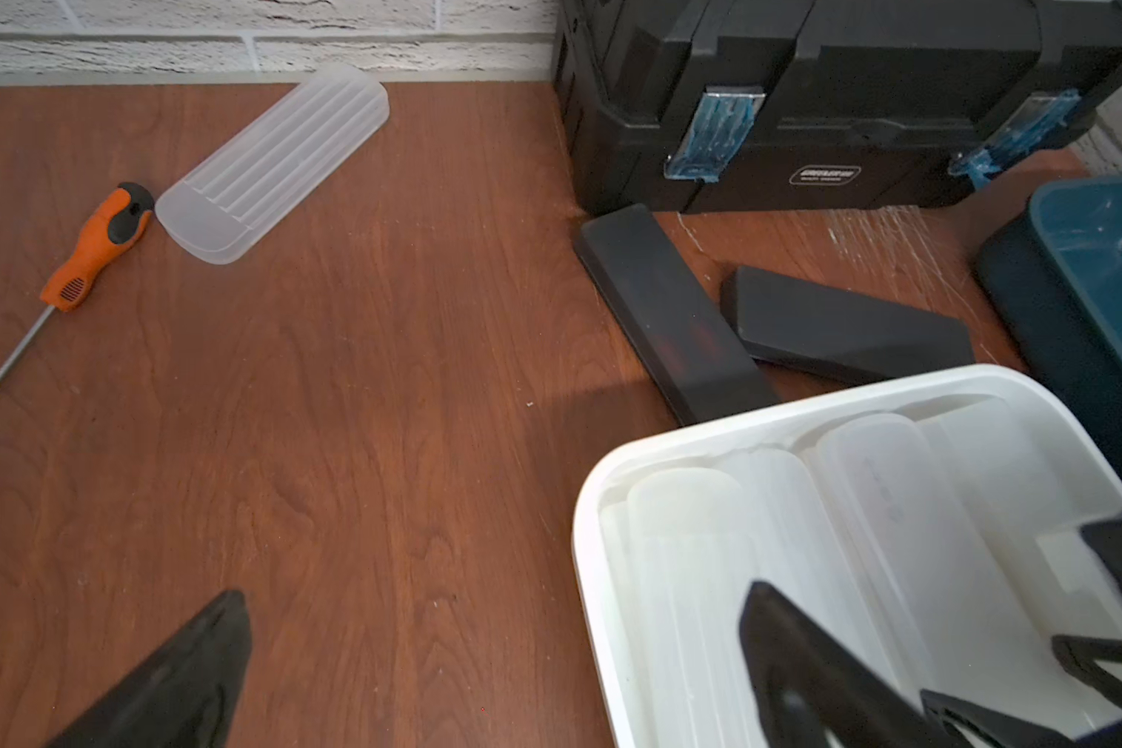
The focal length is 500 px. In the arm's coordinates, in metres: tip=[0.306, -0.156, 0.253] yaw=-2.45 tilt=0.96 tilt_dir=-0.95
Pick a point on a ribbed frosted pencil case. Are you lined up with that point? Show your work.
Ribbed frosted pencil case: pixel (272, 165)
Where the gripper would land if lowered straight down: (458, 602)
Gap right in the picture: about -0.170 m
Gap up in the picture: about 0.307 m
Picture right, in the arm's axes = (cos(yaw), sin(yaw)) = (cos(-2.45), sin(-2.45)) = (-0.770, -0.638)
Picture up, in the arm's axes = (-sin(yaw), cos(yaw)) = (0.638, -0.770)
Move = gap right * picture right + gap up * picture up = -0.170 * (-0.770, -0.638) + 0.307 * (0.638, -0.770) = (0.327, -0.128) m
New position = tip + move = (0.306, -0.156) + (0.327, -0.128) = (0.633, -0.284) m
Distance to move = sqrt(0.327^2 + (-0.128)^2) = 0.351 m
Lined up (within 0.02 m)? 0.351 >= 0.02, so no
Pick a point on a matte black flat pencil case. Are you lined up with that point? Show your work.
Matte black flat pencil case: pixel (670, 314)
Where the gripper would land if lowered straight down: (458, 602)
Gap right in the picture: about 0.157 m
Gap up in the picture: about 0.187 m
Picture right, in the arm's axes = (cos(yaw), sin(yaw)) = (cos(-2.45), sin(-2.45)) = (-0.770, -0.638)
Picture up, in the arm's axes = (-sin(yaw), cos(yaw)) = (0.638, -0.770)
Move = gap right * picture right + gap up * picture up = 0.157 * (-0.770, -0.638) + 0.187 * (0.638, -0.770) = (-0.002, -0.244) m
New position = tip + move = (0.306, -0.156) + (-0.002, -0.244) = (0.304, -0.400) m
Distance to move = sqrt((-0.002)^2 + (-0.244)^2) = 0.244 m
Lined up (within 0.02 m)? 0.244 >= 0.02, so no
